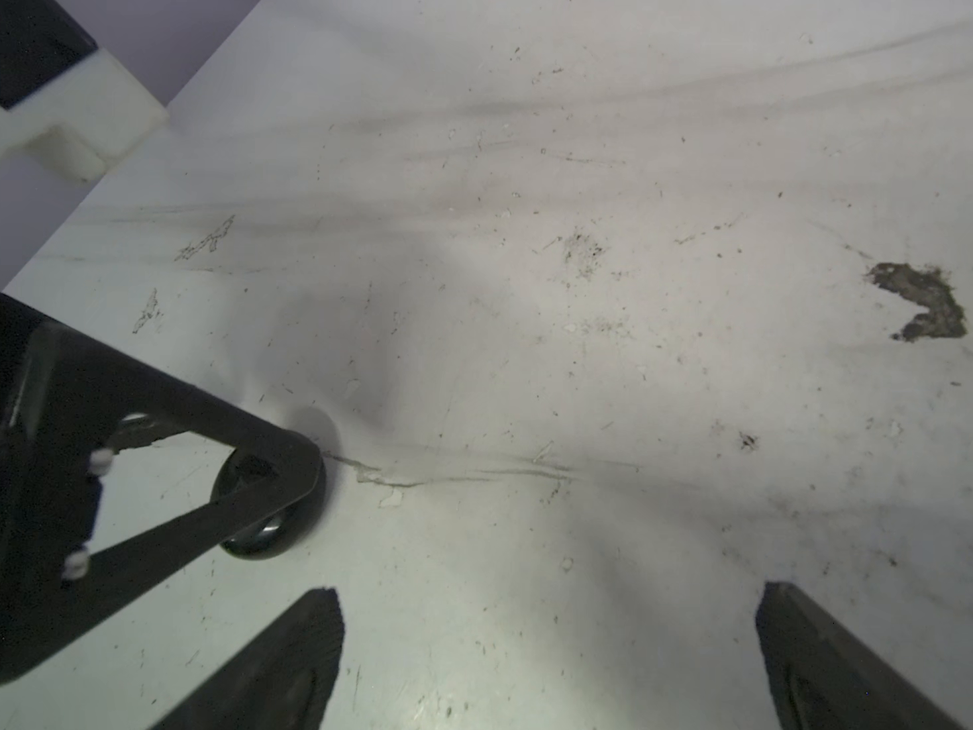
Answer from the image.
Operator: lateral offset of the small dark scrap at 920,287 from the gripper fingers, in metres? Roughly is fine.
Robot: right: 0.13
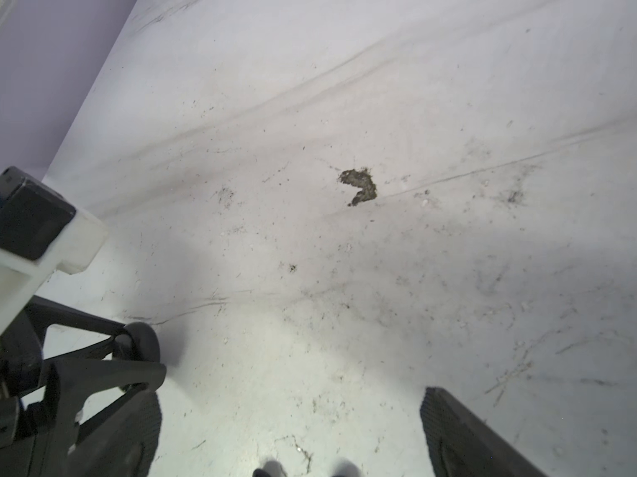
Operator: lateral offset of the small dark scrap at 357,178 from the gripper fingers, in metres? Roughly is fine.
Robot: right: 0.05
